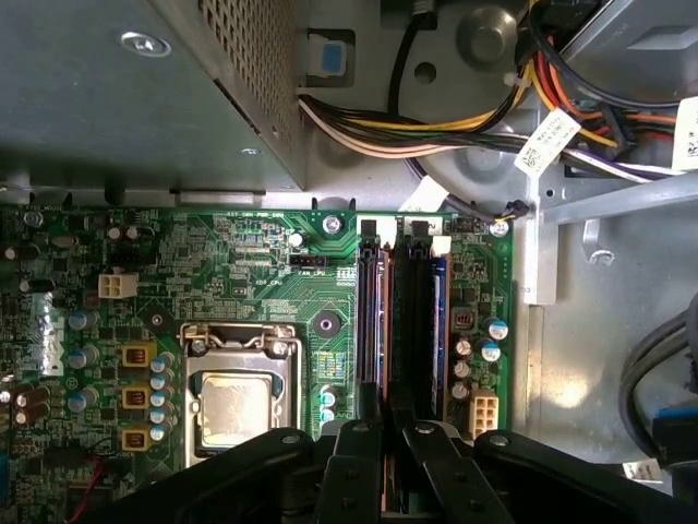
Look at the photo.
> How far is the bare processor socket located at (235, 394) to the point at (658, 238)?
0.209 m.
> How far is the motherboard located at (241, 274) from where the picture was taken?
0.189 m.
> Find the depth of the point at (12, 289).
0.191 m.
